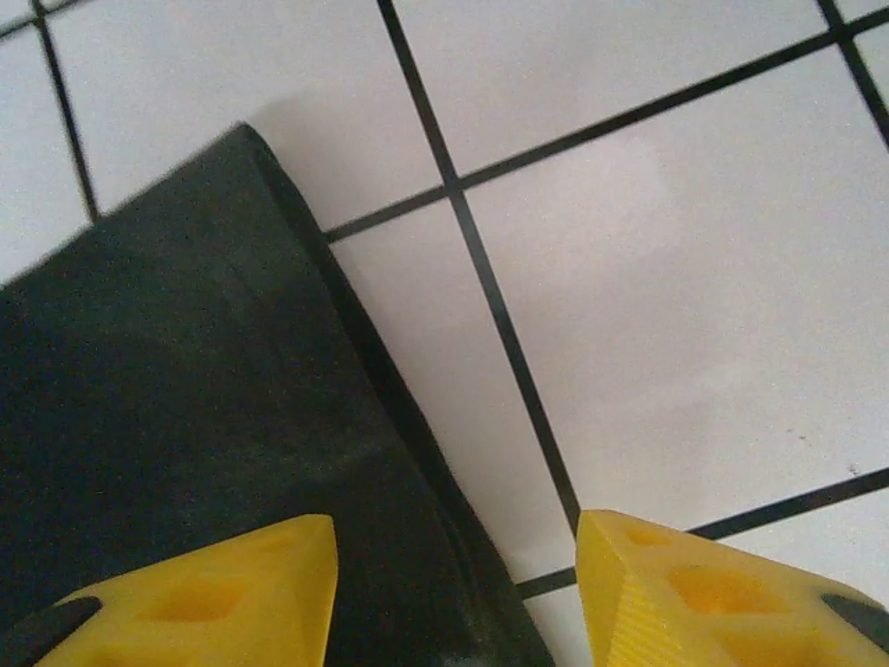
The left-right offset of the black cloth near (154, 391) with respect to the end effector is 8 cm left.
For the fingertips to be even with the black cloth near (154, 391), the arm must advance 6 cm.
